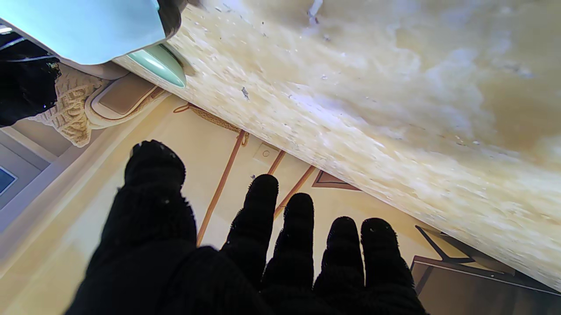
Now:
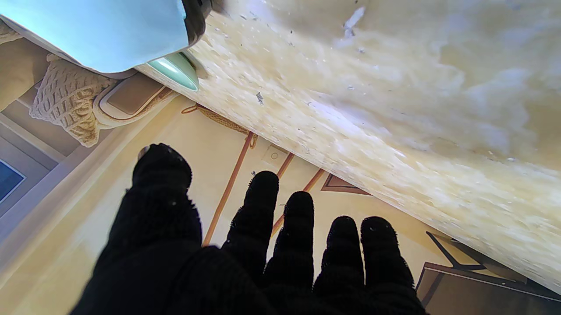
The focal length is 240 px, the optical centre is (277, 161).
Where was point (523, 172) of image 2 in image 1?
[489, 155]
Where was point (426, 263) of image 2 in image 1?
[415, 257]
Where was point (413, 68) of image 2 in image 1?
[375, 53]
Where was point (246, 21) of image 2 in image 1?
[222, 13]
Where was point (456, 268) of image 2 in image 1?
[446, 261]
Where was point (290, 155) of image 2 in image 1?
[281, 152]
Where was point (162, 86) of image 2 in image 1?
[154, 86]
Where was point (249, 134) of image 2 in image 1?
[240, 132]
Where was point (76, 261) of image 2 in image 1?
[67, 260]
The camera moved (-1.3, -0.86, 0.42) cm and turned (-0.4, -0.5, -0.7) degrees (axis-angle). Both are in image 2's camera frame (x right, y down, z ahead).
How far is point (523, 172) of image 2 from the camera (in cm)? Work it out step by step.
Same point in image 1: (489, 155)
Lens distortion: small
With the camera's turn undone = (489, 155) rotated by (0.4, 0.5, 0.7) degrees = (493, 156)
Disparity in x = 493 − 523 = -30 px
Pixels from centre = 493 − 277 = 216 px
Depth = (focal length × move right − pixels from centre × move ahead) / disparity = (240 × (-1.3) − 216 × 0.42) / (-30) = (-312 − 90.72) / (-30) = -402.72 / (-30) = 13.4 cm
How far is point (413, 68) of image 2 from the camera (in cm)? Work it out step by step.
Same point in image 1: (375, 53)
Lens distortion: small
With the camera's turn undone = (375, 53) rotated by (0.4, 0.5, 0.7) degrees = (379, 52)
Disparity in x = 379 − 413 = -34 px
Pixels from centre = 379 − 277 = 102 px
Depth = (focal length × move right − pixels from centre × move ahead) / disparity = (240 × (-1.3) − 102 × 0.42) / (-34) = (-312 − 42.84) / (-34) = -354.84 / (-34) = 10.4 cm
